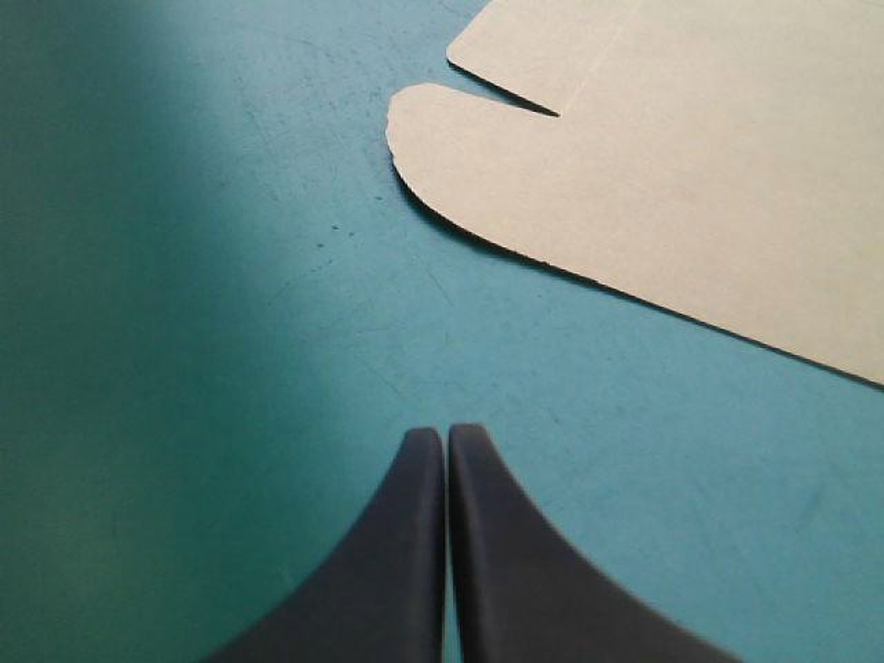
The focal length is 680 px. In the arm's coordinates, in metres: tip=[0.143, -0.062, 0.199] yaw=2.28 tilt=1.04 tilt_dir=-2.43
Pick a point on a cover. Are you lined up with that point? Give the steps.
Cover: at (663, 180)
Going straight down, the gripper lands at: (444, 650)
Offset right in the image ≈ 0.112 m
Offset up in the image ≈ 0.204 m
Image right, in the arm's axes = (cos(yaw), sin(yaw)) = (cos(2.28), sin(2.28)) = (-0.651, 0.759)
Image up, in the arm's axes = (-sin(yaw), cos(yaw)) = (-0.759, -0.651)
Move = offset right × image right + offset up × image up = 0.112 × (-0.651, 0.759) + 0.204 × (-0.759, -0.651) = (-0.228, -0.048) m
New position = tip + move = (0.143, -0.062) + (-0.228, -0.048) = (-0.085, -0.110) m
Distance to move = √((-0.228)² + (-0.048)²) = 0.233 m
Lined up (within 0.02 m)? 0.233 ≥ 0.02, so no
